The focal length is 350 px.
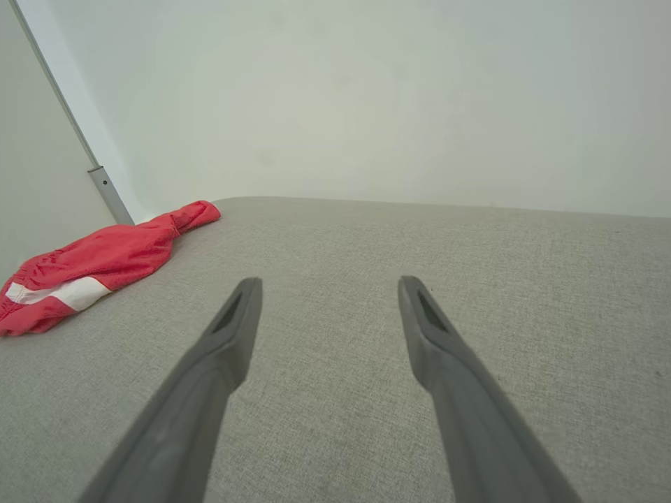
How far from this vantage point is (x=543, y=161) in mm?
479

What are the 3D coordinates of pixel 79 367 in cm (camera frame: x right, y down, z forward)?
(-21.8, 9.8, 28.0)

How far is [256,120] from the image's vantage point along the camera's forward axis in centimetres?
70.7

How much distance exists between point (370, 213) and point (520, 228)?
6.67 inches

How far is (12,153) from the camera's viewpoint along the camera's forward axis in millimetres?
830

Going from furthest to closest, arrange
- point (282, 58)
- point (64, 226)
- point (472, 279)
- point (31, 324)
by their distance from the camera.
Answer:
point (64, 226) → point (282, 58) → point (31, 324) → point (472, 279)

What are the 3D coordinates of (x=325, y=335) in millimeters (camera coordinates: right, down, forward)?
(-8, 60, 242)

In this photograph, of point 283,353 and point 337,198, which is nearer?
point 283,353

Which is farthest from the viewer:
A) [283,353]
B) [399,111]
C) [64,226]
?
[64,226]

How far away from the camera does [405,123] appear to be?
55.7 centimetres

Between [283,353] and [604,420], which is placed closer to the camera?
[604,420]

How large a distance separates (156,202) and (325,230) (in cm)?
84.8

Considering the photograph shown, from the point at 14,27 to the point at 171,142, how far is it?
458mm

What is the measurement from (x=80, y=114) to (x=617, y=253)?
3.970ft

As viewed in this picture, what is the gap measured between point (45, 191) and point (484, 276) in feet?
3.577

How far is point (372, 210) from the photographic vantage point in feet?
1.406

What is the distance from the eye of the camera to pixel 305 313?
266mm

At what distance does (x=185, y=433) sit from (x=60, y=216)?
1131 mm

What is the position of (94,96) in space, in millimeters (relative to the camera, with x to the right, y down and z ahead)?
(-657, -424, 946)

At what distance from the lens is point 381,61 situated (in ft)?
1.746

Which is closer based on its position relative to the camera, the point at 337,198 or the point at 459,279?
the point at 459,279

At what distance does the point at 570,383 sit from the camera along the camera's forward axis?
173 mm

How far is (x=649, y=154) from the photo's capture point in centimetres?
41.2
